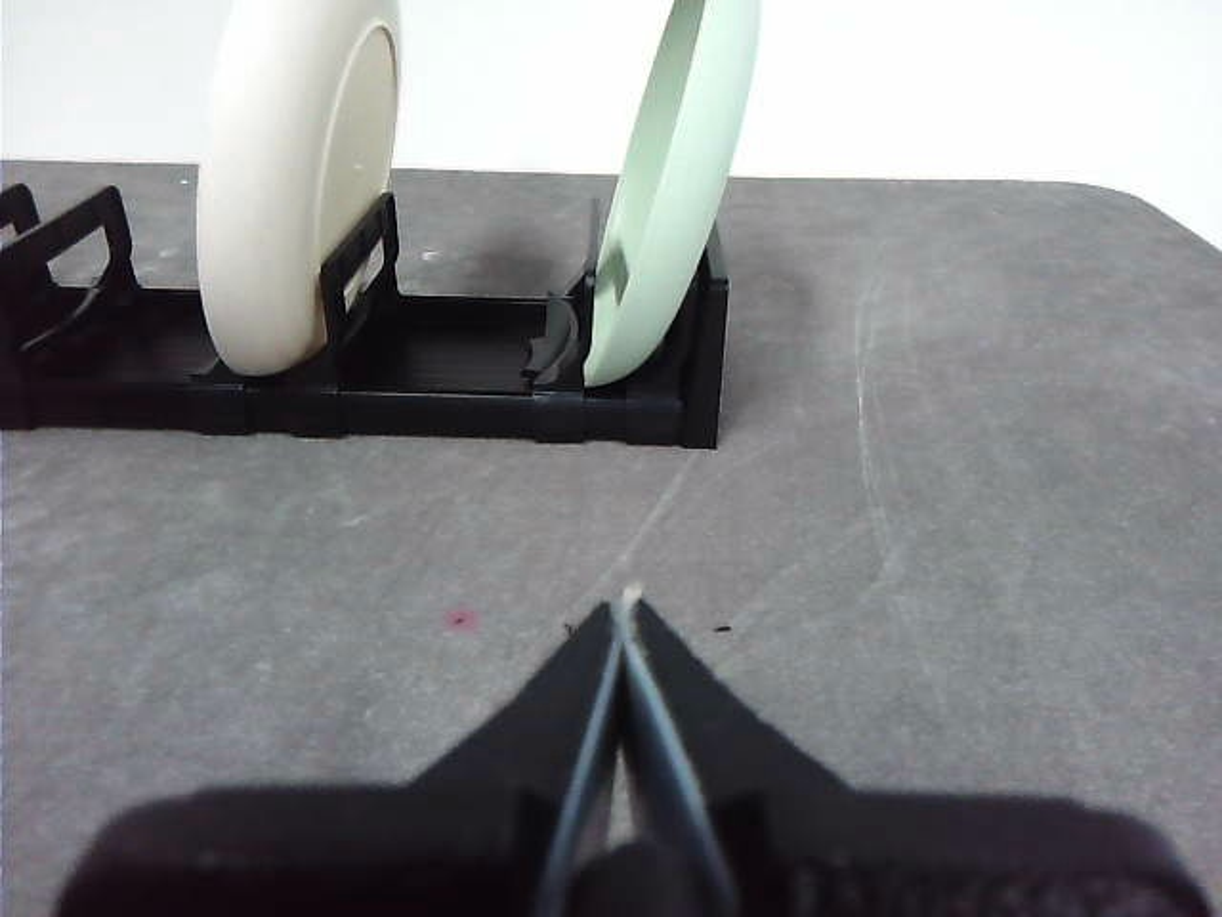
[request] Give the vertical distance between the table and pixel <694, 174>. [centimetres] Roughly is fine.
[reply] about 13 centimetres
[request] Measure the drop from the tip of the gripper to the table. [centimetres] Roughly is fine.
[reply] about 12 centimetres
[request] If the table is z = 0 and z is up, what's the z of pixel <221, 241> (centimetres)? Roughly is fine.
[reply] about 10 centimetres
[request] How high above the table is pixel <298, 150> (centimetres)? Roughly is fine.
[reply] about 13 centimetres
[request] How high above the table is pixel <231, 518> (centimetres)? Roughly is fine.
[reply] about 0 centimetres
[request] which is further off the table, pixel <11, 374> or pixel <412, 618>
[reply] pixel <11, 374>
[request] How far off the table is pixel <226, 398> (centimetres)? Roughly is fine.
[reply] about 2 centimetres
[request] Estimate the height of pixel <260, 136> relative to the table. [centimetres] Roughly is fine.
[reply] about 13 centimetres
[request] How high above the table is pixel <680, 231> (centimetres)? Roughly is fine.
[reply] about 11 centimetres
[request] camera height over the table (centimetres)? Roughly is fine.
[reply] about 21 centimetres
